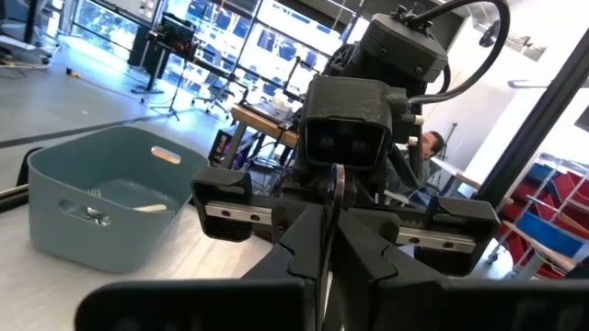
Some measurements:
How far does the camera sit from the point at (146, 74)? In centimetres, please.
395.0
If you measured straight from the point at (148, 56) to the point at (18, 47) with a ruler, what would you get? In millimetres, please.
1282
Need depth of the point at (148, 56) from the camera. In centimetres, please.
386.9
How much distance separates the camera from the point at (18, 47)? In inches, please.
113.9
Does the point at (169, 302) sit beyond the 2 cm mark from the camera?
Yes.
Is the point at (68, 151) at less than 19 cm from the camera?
No.
